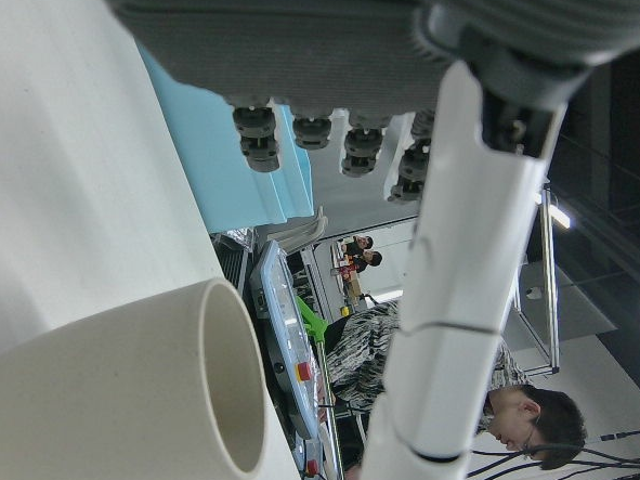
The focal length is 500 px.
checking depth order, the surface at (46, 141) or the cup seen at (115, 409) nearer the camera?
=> The cup seen at (115, 409)
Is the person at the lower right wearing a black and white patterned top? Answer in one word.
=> Yes
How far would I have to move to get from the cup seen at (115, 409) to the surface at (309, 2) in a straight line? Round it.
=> 15 cm
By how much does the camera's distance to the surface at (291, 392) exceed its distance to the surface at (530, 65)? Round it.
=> 71 cm
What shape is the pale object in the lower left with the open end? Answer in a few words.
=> A hollow, rounded cylinder
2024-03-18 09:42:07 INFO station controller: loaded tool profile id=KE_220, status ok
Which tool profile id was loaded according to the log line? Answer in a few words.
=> KE_220
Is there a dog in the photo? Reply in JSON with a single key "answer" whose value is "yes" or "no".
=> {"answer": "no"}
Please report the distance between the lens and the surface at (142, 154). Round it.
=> 43 cm
